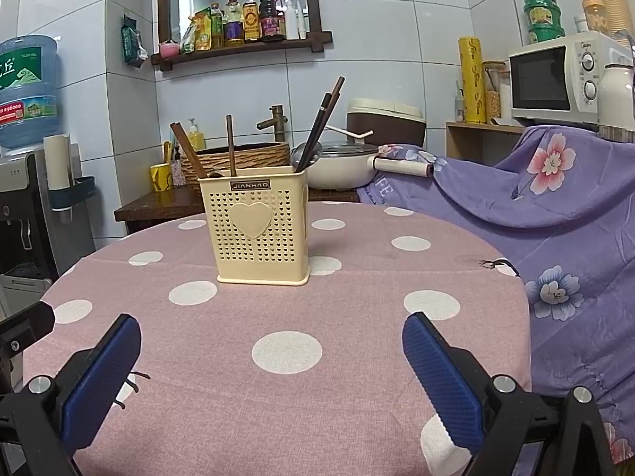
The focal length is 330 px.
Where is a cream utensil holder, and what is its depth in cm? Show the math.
Location: (257, 209)
Edges: (209, 230), (306, 224)
Size in the image = √((306 − 209)² + (230 − 224)²) = 97 px
Actual size ≈ 13.4 cm
Distance = focal length × actual size / size in the image = 330 × 13.4 / 97 = 45.6 cm
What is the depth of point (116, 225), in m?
1.103
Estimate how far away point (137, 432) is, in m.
0.209
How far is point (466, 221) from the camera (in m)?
0.736
